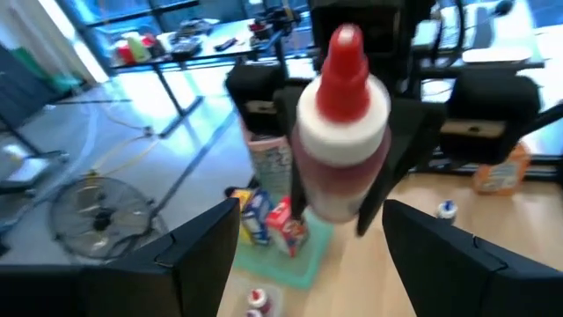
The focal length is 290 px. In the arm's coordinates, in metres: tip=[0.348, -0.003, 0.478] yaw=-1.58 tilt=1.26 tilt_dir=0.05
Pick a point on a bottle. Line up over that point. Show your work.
Bottle: at (342, 132)
Where the gripper would land: (310, 211)
Offset right in the image ≈ 0.014 m
Offset up in the image ≈ -0.004 m
Image right, in the arm's axes = (cos(yaw), sin(yaw)) = (cos(-1.58), sin(-1.58)) = (-0.009, -1.000)
Image up, in the arm's axes = (-sin(yaw), cos(yaw)) = (1.000, -0.009)
Move = offset right × image right + offset up × image up = 0.014 × (-0.009, -1.000) + (-0.004) × (1.000, -0.009) = (-0.004, -0.014) m
Goal = tip + move = (0.348, -0.003) + (-0.004, -0.014) = (0.344, -0.017) m
Length of the move = √((-0.004)² + (-0.014)²) = 0.015 m
Lined up before moving (within 0.02 m)? 0.015 < 0.02, so yes
